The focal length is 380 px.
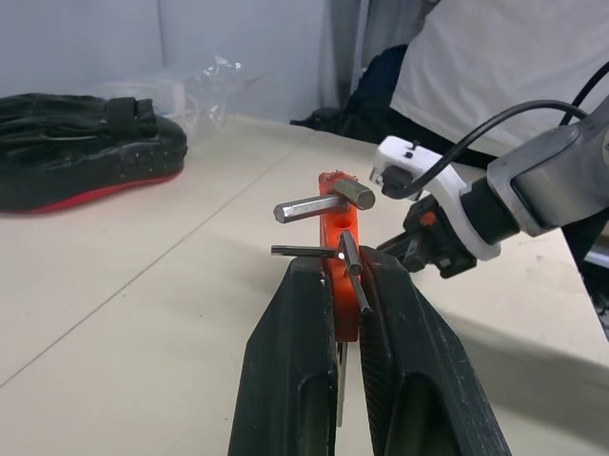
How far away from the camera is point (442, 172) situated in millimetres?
262

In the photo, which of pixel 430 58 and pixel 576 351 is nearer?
pixel 576 351

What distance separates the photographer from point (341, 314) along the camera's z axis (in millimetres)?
80

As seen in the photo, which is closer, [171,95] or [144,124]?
[144,124]

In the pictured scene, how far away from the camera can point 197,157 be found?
1.824ft

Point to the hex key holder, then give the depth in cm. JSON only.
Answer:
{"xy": [340, 237], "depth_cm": 9.6}

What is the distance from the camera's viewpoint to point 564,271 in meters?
0.411

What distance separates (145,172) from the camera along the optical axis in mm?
450

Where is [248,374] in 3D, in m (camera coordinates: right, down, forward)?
(-0.009, 0.024, 0.062)

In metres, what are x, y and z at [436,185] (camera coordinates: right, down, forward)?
(0.091, -0.031, 0.261)

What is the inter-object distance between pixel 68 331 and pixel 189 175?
0.282 metres

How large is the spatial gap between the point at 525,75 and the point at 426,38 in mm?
198

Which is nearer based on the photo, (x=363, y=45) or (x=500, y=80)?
(x=500, y=80)

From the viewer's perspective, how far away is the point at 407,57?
764mm

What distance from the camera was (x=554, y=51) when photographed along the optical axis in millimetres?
610

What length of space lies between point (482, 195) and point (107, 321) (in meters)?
0.288

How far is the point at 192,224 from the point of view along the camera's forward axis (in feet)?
1.334

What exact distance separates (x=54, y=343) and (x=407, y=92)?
2.391 feet
